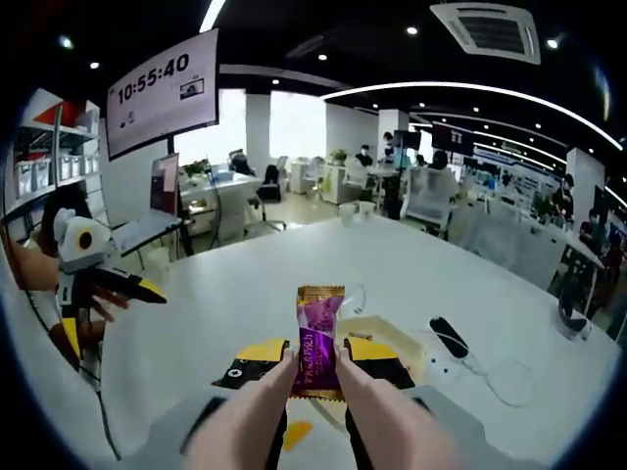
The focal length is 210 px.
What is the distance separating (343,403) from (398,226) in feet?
2.66

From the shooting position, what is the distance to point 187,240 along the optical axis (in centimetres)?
78.1

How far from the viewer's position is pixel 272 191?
2.24m

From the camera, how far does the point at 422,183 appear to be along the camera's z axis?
5.980 ft

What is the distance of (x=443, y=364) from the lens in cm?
28.1

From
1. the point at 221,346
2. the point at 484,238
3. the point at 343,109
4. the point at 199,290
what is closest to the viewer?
the point at 221,346

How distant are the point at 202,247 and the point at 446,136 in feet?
11.24

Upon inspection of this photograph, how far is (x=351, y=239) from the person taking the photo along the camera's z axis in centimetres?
76.7

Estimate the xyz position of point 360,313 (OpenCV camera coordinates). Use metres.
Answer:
(0.092, 0.154, 0.423)

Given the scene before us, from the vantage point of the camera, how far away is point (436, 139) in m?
2.07

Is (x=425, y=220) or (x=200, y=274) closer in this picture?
(x=200, y=274)

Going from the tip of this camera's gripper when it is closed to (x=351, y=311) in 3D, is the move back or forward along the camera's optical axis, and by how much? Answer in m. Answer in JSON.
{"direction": "forward", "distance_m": 0.302}

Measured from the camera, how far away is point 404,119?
16.570 feet

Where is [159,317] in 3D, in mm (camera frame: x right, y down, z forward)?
(-367, 175, 355)

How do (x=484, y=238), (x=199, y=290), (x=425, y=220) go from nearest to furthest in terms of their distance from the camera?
(x=199, y=290), (x=484, y=238), (x=425, y=220)

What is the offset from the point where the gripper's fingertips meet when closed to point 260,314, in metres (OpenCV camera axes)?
(-0.133, 0.099, 0.285)

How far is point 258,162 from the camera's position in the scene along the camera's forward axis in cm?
456.4

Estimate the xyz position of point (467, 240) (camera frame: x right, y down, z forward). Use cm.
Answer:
(66.0, -1.0, 73.9)

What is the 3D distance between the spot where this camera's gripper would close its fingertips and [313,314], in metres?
0.02

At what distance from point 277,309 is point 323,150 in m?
5.69

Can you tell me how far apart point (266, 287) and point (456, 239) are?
2.19 m

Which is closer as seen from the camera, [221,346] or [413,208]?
[221,346]

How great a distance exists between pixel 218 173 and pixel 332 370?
8.506ft

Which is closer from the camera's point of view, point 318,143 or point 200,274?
point 200,274

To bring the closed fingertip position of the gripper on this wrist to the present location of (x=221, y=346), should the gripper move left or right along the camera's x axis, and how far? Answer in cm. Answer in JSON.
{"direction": "left", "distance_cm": 19.0}

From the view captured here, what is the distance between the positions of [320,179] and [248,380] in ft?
14.31

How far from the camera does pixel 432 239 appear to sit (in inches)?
31.06
